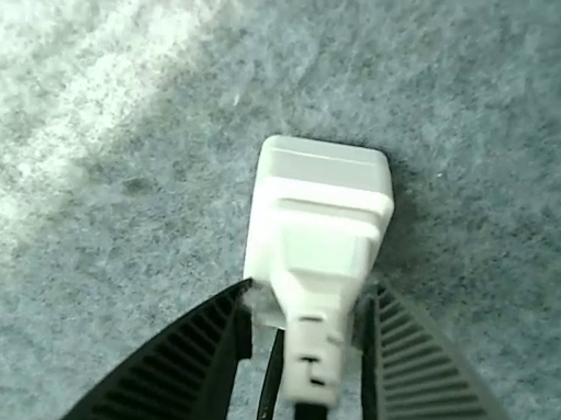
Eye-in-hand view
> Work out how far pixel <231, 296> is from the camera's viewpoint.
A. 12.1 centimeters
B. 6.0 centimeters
A
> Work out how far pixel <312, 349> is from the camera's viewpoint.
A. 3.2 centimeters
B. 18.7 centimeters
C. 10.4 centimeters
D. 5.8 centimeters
C
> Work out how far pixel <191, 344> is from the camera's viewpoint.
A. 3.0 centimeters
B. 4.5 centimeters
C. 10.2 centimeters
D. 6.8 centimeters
C
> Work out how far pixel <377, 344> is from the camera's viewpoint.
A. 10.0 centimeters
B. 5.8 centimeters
A
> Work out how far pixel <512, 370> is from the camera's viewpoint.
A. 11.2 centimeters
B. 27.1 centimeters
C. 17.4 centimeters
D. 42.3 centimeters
C
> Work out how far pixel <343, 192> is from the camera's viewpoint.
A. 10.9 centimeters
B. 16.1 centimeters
A
